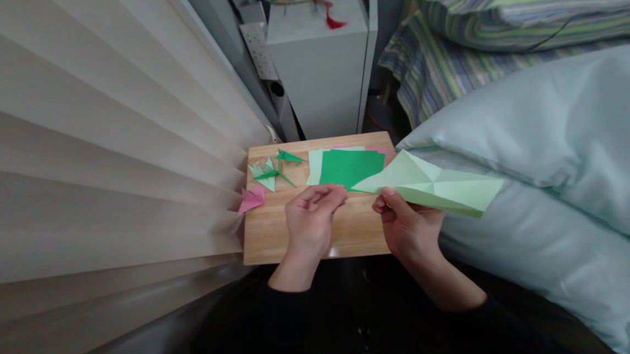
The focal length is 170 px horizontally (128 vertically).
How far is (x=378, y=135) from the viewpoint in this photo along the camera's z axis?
48.9cm

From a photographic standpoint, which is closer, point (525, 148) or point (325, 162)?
point (525, 148)

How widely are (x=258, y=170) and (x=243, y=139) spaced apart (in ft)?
0.449

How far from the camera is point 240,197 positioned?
460 mm

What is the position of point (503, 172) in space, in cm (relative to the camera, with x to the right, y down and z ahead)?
(32.0, -1.1, 27.8)

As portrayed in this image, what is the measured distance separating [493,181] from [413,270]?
18.3 centimetres

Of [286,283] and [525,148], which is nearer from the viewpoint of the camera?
[286,283]

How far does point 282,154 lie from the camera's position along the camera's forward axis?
456 mm

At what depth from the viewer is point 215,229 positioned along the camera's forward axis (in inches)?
14.38

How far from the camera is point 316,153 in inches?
18.98

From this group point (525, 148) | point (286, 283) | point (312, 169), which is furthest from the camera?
point (312, 169)

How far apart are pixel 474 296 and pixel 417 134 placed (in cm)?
37.1

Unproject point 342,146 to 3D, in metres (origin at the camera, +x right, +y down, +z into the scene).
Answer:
(0.075, -0.111, 0.483)

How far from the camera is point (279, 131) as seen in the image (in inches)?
35.66

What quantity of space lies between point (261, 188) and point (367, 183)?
31.1cm

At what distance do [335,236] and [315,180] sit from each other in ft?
0.594

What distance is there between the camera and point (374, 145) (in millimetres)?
469

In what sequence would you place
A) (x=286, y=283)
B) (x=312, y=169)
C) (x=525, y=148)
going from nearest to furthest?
(x=286, y=283) → (x=525, y=148) → (x=312, y=169)

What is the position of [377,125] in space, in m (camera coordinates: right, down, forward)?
(0.358, -0.390, 1.016)

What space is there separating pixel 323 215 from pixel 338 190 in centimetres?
4.5

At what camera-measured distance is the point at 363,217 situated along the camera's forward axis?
38.5cm

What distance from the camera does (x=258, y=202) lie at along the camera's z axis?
1.415 feet

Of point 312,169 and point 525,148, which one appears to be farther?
point 312,169
